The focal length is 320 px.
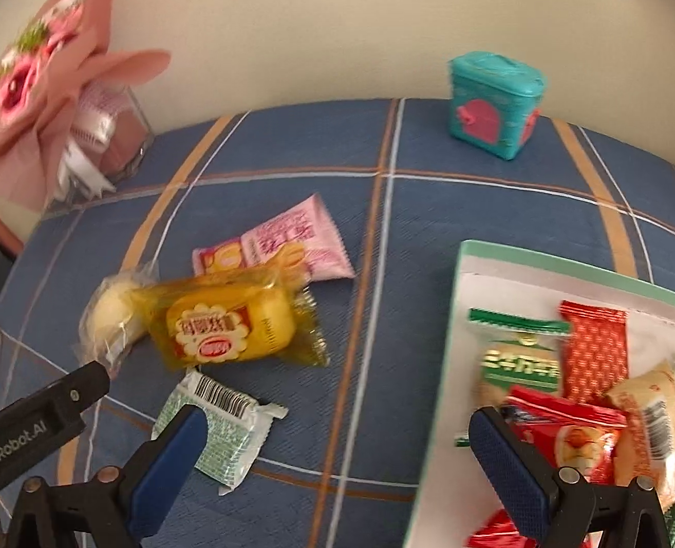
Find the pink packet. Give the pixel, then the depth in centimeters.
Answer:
(283,246), 19.0 centimeters

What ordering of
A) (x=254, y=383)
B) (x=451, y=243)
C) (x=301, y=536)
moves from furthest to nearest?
(x=451, y=243)
(x=254, y=383)
(x=301, y=536)

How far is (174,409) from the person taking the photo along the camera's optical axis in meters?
0.149

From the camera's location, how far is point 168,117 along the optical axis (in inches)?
16.51

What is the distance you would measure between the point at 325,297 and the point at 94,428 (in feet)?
0.704

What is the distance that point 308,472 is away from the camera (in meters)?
0.147

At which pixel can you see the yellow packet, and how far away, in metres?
(227, 327), 0.152 metres

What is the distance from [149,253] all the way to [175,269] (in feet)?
0.154

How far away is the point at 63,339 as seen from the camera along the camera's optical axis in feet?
0.746

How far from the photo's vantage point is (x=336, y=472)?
145 mm

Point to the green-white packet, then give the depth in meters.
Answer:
(221,430), 0.142 meters

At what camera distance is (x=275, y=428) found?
163mm

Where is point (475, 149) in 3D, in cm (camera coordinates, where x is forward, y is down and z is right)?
(26.6, -12.3, 13.1)

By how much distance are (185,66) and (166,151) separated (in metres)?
0.140

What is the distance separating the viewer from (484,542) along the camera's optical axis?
91 mm

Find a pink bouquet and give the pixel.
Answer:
(36, 81)

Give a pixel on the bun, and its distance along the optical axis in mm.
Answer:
[112, 311], 173 mm

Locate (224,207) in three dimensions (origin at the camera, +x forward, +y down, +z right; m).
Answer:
(0.266, -0.061, -0.100)

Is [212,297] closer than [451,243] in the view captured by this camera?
Yes

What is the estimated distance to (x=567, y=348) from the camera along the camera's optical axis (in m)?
0.146

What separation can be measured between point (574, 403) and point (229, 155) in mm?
363

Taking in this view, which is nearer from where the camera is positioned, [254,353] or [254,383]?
[254,353]

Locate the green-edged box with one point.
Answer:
(449, 363)
